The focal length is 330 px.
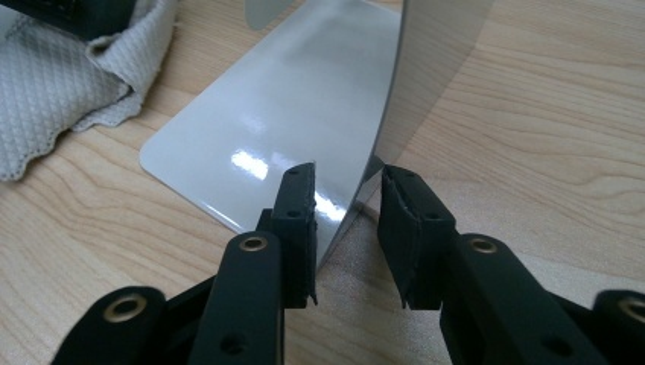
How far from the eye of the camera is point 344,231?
4.38 inches

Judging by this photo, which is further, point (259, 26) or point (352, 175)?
point (259, 26)

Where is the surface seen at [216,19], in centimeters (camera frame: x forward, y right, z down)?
(17.3, -5.5, -8.7)

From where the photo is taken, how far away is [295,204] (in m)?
0.076

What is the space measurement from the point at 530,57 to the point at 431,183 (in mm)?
89

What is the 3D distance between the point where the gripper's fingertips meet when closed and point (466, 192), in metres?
0.043

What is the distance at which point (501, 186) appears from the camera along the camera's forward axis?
0.118 m

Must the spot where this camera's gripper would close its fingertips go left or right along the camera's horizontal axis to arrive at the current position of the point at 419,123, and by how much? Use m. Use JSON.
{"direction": "right", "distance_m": 0.030}

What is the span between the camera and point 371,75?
14.7 cm

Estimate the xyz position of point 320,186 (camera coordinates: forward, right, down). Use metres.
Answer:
(0.120, 0.000, 0.001)

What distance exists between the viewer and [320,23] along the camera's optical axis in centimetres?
16.8

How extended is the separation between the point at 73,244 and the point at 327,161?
92 mm

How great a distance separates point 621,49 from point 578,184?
87 mm

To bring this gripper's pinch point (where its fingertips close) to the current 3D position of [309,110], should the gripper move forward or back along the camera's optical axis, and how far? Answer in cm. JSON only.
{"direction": "forward", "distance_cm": 2.5}

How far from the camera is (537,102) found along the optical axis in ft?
0.454

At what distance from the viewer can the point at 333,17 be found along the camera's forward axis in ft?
0.559

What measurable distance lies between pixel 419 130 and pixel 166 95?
0.360 feet

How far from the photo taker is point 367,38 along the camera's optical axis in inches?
6.33

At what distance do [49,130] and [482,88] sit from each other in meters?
0.184

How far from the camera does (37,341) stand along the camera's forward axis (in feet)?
0.314

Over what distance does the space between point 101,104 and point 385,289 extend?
5.52 inches

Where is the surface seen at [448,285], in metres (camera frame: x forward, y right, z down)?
(0.070, 0.027, 0.022)

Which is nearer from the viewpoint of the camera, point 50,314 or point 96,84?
point 50,314

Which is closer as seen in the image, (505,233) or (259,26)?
(505,233)

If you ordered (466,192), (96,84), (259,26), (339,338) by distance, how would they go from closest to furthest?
(339,338), (466,192), (96,84), (259,26)

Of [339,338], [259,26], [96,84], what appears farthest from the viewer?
[259,26]

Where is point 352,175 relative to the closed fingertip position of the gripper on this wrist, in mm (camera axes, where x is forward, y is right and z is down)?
(9, 2, -11)
